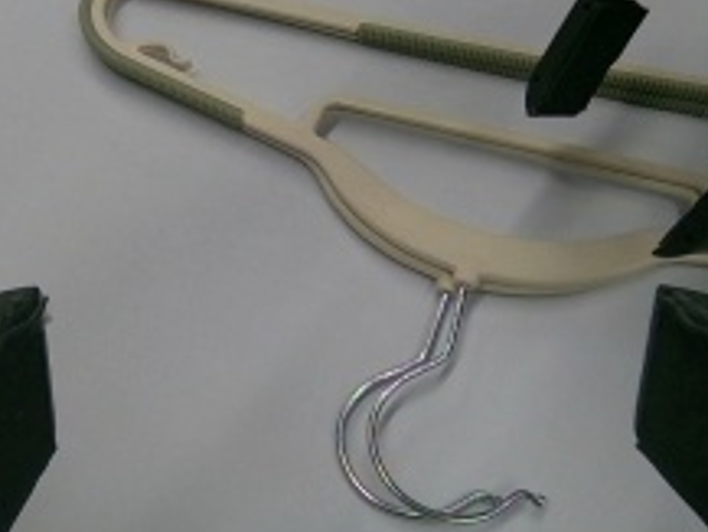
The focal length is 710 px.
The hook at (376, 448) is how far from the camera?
211 millimeters.
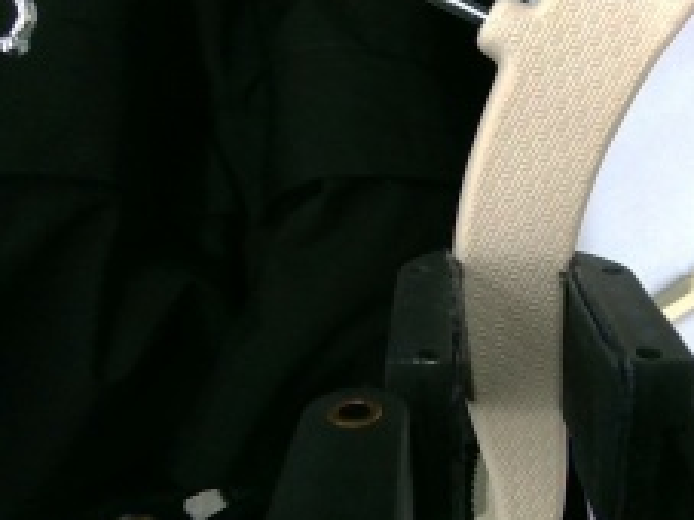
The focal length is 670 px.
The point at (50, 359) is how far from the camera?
286 millimeters.
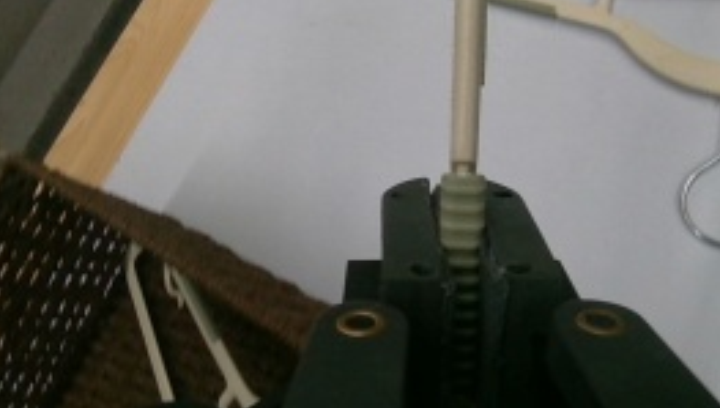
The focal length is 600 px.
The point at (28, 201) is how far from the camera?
335 millimeters.
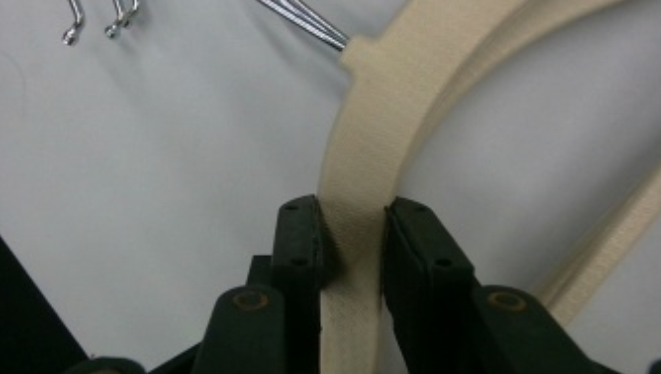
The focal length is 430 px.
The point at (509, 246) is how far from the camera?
116 millimeters.
